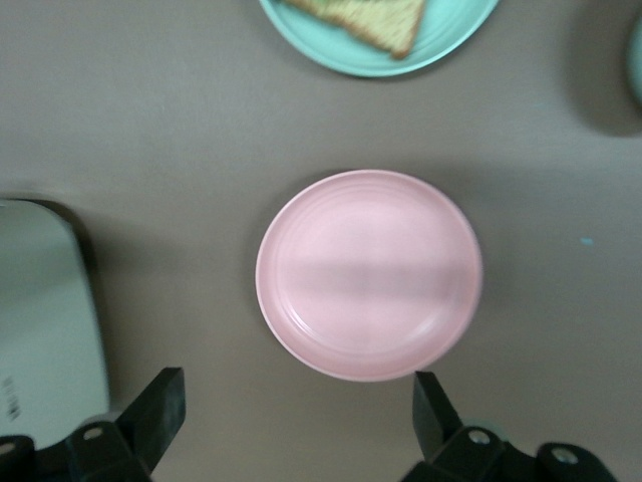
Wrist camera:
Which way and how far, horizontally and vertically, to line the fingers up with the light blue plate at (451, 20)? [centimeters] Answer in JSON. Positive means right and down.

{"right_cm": 10.8, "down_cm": -22.2}

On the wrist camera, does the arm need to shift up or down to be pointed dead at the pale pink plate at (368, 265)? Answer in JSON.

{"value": "up"}

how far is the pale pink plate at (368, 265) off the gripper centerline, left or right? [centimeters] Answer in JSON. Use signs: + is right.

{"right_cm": 5.1}

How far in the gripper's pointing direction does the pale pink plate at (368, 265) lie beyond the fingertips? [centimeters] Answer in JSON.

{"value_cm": 20.1}

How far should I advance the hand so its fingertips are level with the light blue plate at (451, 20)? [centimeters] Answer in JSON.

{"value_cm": 15.2}

